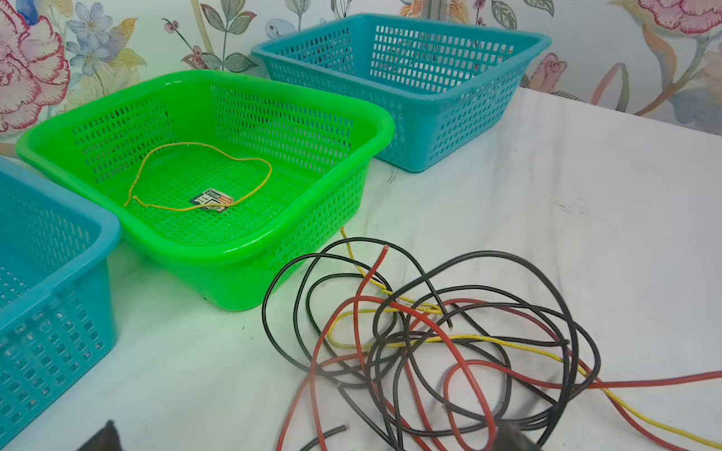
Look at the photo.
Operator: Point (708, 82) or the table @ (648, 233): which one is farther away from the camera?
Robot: Point (708, 82).
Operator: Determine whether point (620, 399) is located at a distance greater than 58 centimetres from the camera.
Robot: Nope.
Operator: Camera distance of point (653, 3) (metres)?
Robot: ~0.603 metres.
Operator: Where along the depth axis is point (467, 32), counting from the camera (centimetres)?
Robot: ~59.0 centimetres.
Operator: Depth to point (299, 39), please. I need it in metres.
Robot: ~0.619 metres.
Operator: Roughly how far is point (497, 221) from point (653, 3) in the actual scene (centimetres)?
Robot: ~43.8 centimetres.
